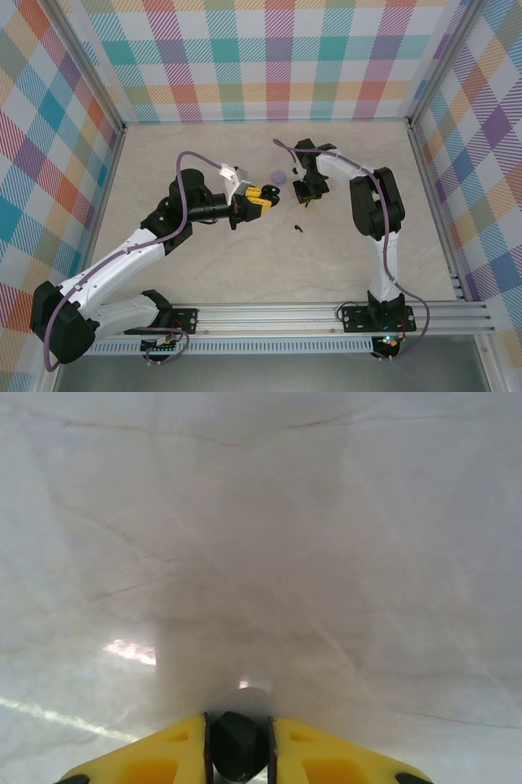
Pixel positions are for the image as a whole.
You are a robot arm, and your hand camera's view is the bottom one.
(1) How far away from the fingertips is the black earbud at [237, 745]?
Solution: 6 millimeters
